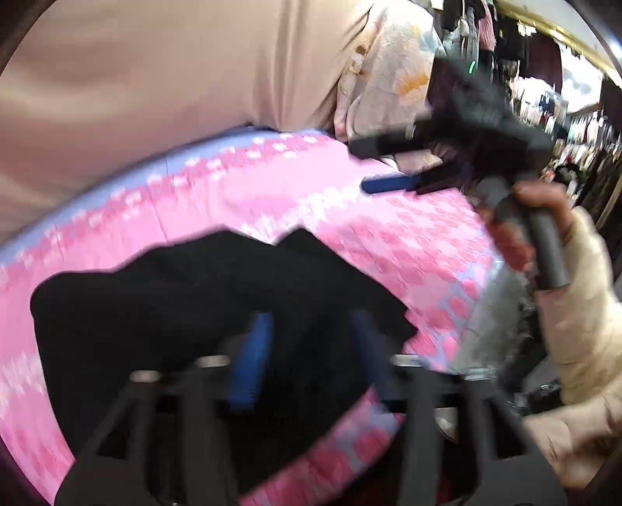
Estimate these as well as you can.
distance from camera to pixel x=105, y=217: 32.0 cm
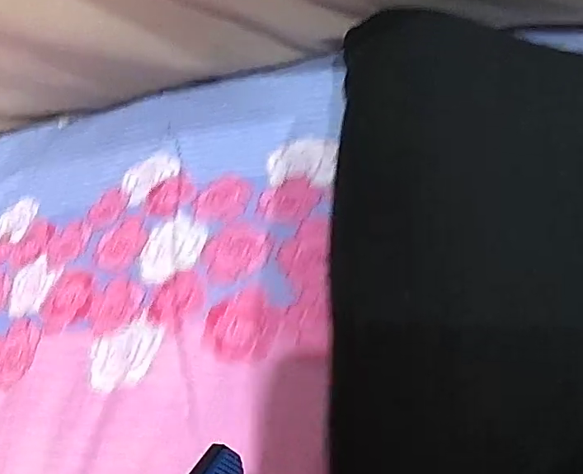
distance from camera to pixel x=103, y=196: 29.1 cm
